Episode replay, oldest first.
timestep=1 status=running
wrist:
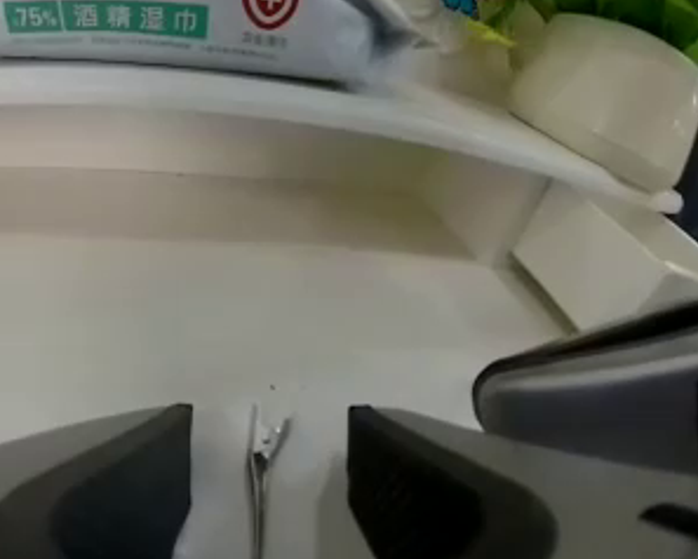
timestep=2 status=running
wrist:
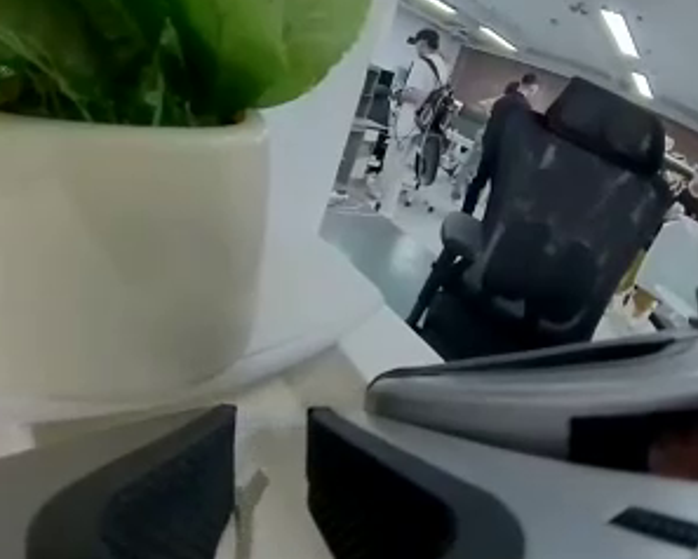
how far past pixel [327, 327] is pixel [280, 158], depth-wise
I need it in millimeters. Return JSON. {"estimate_mm": 126}
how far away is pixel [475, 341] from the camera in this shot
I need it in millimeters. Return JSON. {"estimate_mm": 1094}
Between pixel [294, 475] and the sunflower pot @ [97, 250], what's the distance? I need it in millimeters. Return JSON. {"estimate_mm": 153}
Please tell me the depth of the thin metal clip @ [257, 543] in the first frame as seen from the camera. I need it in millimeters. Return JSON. {"estimate_mm": 91}
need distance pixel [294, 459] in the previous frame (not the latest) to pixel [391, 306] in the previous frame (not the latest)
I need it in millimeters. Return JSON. {"estimate_mm": 96}
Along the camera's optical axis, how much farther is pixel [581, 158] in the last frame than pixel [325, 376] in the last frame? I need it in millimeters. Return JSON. {"estimate_mm": 749}
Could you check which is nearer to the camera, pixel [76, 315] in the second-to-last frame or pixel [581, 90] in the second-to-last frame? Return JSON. {"estimate": "pixel [76, 315] in the second-to-last frame"}
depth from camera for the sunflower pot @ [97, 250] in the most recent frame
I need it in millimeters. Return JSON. {"estimate_mm": 59}
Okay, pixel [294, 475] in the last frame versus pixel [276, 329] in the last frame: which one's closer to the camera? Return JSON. {"estimate": "pixel [276, 329] in the last frame"}
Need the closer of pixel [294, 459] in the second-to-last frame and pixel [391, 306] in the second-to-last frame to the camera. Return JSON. {"estimate": "pixel [294, 459] in the second-to-last frame"}
